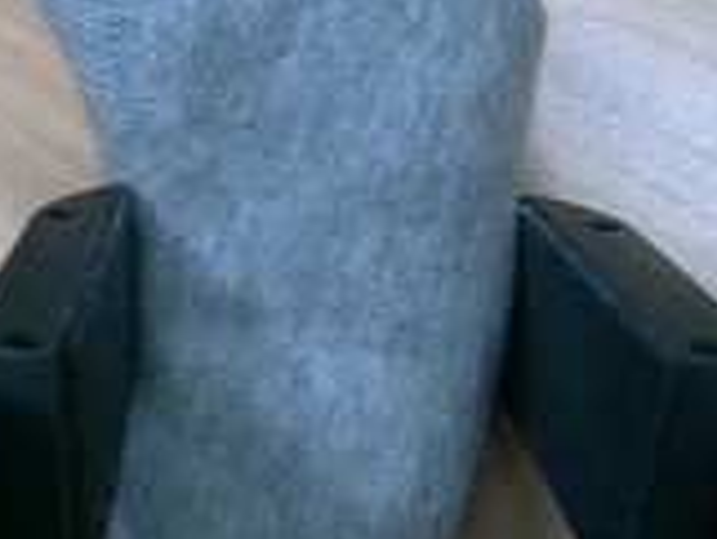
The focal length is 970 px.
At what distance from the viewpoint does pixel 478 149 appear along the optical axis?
0.09 metres

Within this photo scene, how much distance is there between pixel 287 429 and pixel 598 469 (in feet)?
0.09

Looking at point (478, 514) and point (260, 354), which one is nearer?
point (260, 354)

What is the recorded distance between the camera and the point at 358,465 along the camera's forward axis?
0.281 feet

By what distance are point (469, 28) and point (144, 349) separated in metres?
0.04

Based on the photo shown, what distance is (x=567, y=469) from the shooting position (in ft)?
0.28

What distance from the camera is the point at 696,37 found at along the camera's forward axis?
0.12 metres

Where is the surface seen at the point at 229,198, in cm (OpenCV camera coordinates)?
(-1.2, -0.7, 8.8)

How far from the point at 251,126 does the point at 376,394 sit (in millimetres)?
26

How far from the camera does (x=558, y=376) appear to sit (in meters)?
0.09

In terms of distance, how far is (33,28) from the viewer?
0.480ft

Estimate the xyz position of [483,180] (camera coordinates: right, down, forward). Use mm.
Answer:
(11, -8, 89)

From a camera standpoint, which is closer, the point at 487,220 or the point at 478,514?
the point at 487,220

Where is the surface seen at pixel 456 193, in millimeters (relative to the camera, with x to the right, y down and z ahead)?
(8, -7, 88)

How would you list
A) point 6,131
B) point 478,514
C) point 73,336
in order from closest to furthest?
point 73,336
point 478,514
point 6,131

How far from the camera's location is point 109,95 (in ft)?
0.30

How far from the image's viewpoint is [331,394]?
0.09 metres

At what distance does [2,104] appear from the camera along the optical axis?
14.3cm

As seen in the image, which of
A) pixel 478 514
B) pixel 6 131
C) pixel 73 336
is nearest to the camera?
pixel 73 336

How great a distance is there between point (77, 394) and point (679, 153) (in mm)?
81

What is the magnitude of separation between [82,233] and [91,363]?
14 millimetres
